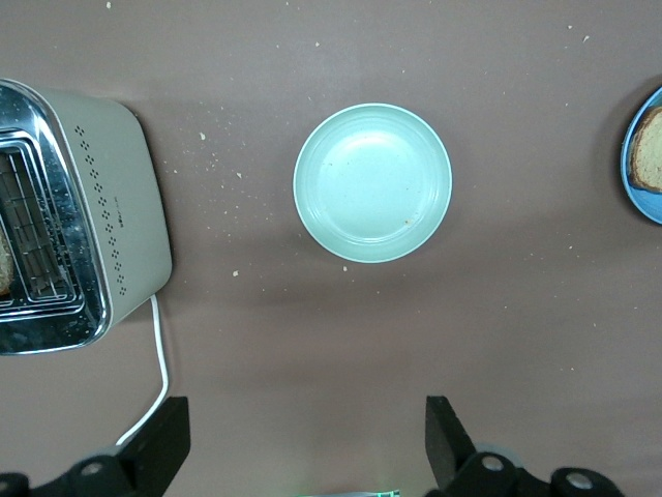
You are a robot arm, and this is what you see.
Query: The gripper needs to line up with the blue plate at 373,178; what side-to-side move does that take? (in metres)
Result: 0.061 metres to the right.
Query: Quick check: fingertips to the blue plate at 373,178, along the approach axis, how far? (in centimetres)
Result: 36.7 centimetres.
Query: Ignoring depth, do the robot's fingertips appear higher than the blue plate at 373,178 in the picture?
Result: No.
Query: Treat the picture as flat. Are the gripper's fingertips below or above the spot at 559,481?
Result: Above.
